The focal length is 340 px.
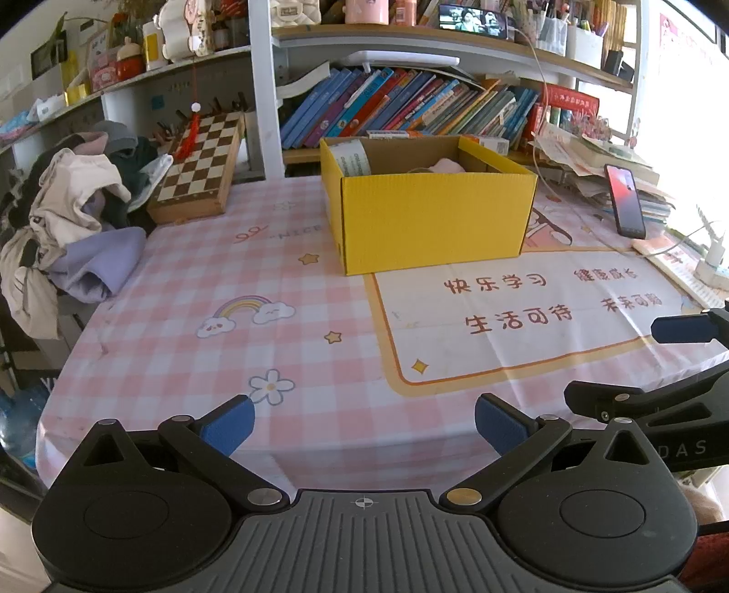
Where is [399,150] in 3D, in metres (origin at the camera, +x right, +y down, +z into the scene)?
(0.055, -0.264, 0.502)

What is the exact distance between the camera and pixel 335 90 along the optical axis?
0.635 meters

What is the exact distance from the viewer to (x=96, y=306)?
1.184 ft

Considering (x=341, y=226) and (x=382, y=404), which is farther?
(x=341, y=226)

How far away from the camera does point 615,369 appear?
0.903ft

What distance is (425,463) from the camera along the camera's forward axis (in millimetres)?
254

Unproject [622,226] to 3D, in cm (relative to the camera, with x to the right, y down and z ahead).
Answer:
(49.7, -17.1, 50.6)

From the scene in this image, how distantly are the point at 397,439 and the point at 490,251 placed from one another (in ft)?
0.910

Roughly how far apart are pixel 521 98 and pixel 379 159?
509mm

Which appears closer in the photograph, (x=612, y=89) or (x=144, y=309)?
(x=144, y=309)

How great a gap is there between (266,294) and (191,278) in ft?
0.392

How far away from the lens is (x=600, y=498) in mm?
49

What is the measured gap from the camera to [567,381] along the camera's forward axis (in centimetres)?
27.0

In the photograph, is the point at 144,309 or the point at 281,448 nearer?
the point at 281,448

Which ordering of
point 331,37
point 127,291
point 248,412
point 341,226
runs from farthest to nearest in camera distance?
point 331,37 > point 127,291 > point 341,226 > point 248,412

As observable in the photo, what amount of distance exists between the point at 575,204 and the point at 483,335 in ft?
1.687

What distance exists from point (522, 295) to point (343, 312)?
207 millimetres

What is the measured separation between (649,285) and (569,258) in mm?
147

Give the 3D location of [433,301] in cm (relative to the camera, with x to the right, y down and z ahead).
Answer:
(7.1, -1.4, 35.7)

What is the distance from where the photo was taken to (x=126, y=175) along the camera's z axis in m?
0.474

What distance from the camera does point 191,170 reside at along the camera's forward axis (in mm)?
531

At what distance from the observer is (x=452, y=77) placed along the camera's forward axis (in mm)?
632

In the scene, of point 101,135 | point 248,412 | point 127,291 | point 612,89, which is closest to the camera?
point 248,412
